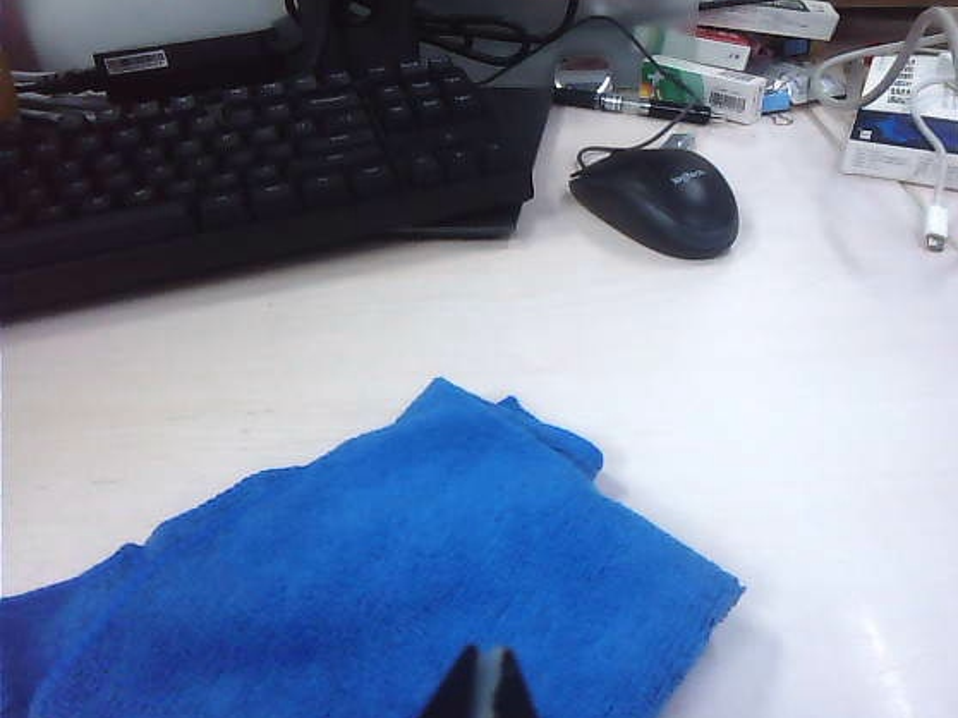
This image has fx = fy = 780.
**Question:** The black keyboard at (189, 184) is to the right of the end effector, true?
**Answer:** Nope.

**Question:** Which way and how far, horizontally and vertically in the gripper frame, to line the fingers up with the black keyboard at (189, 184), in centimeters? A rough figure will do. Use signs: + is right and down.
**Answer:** (-18, 4)

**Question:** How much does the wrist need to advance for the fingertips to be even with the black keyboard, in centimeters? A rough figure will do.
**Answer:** 31

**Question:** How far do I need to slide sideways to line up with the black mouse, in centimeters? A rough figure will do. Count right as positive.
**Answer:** 6

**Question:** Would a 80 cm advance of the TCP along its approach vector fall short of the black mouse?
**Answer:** Nope.

